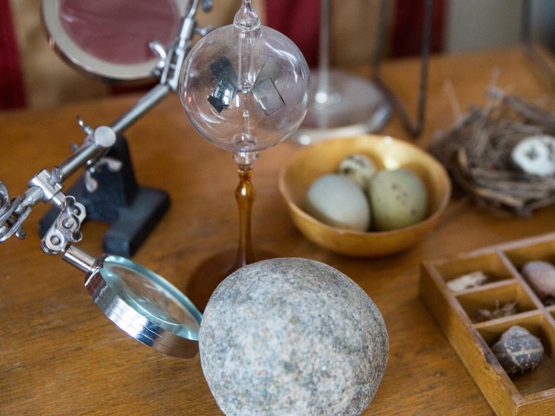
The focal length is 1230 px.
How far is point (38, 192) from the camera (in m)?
0.687
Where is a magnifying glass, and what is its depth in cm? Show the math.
Pixel: (111, 12)
Edges: (43, 13), (185, 5)
Size in pixels = sqrt((185 - 43)^2 + (13 - 5)^2) = 142 px
Actual size: about 9.6 cm
Depth = focal length * actual size / size in pixels = 1230 * 9.6 / 142 = 83.2 cm
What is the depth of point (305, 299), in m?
0.647
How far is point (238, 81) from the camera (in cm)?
68.2
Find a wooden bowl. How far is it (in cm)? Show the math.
Pixel: (383, 159)
Edges: (281, 191), (451, 193)
Size in pixels = sqrt((451 - 281)^2 + (193 - 191)^2) = 170 px
Actual size: about 11.4 cm
Depth = focal length * actual size / size in pixels = 1230 * 11.4 / 170 = 82.5 cm
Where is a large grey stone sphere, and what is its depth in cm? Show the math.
Pixel: (292, 347)
Edges: (202, 322), (383, 373)
Size in pixels = sqrt((383 - 202)^2 + (373 - 322)^2) = 188 px
Actual size: about 9.9 cm
Depth = focal length * actual size / size in pixels = 1230 * 9.9 / 188 = 64.8 cm
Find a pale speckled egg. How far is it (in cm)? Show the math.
Pixel: (338, 202)
Edges: (310, 185), (369, 221)
Size in pixels = sqrt((369 - 310)^2 + (221 - 185)^2) = 69 px
Actual size: about 4.4 cm
Depth = focal length * actual size / size in pixels = 1230 * 4.4 / 69 = 78.4 cm
